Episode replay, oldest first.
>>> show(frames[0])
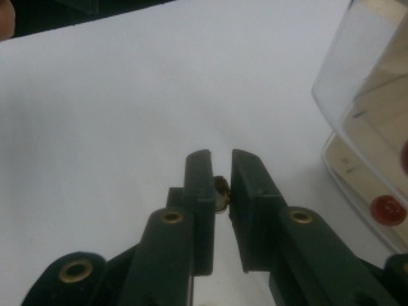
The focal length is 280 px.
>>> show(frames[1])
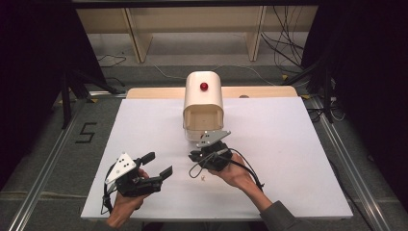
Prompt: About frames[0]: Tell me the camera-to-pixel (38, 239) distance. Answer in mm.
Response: about 198 mm

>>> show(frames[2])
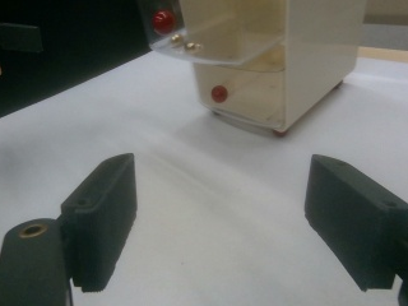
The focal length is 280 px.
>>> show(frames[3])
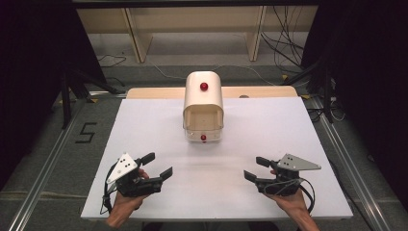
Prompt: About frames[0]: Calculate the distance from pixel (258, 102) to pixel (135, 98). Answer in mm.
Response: about 124 mm

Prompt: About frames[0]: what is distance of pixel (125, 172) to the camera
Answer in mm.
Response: about 232 mm

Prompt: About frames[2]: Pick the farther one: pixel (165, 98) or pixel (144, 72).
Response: pixel (144, 72)

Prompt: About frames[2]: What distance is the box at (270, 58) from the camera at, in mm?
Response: about 241 mm

